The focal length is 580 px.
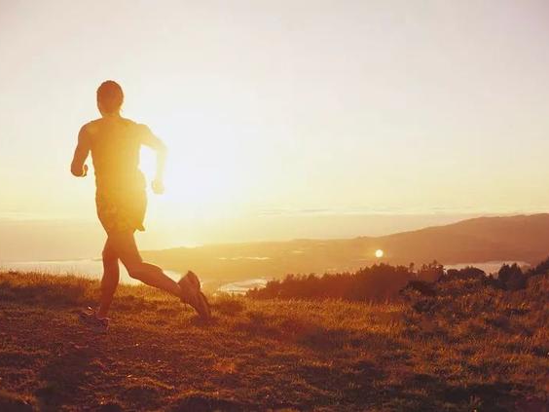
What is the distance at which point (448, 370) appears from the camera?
6777mm

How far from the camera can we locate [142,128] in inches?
285

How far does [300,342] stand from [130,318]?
265cm

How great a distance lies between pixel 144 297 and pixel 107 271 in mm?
3448

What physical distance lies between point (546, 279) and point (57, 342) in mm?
11397

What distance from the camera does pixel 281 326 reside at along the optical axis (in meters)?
8.88

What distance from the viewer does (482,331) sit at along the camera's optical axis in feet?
29.8

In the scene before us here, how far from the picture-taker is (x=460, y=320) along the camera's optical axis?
32.3 feet

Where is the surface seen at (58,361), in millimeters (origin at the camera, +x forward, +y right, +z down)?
(6223, -2311, 1670)

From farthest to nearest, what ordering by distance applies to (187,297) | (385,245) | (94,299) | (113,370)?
1. (385,245)
2. (94,299)
3. (187,297)
4. (113,370)

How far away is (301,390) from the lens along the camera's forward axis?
19.9 feet

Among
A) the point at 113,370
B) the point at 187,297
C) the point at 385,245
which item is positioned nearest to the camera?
the point at 113,370

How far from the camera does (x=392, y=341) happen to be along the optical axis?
26.8ft

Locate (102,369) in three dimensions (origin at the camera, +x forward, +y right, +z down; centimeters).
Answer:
(615, -182, 173)

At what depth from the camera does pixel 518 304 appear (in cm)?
1108

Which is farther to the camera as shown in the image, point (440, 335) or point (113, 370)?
point (440, 335)

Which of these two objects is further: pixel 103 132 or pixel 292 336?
pixel 292 336

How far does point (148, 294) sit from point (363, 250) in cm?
4656

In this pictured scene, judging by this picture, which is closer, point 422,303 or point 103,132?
point 103,132

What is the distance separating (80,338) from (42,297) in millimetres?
3445

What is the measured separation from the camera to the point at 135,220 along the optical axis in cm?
711

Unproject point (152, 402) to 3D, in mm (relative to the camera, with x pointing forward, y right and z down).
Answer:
(5483, -1156, 1861)

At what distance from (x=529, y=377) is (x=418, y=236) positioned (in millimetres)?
67892
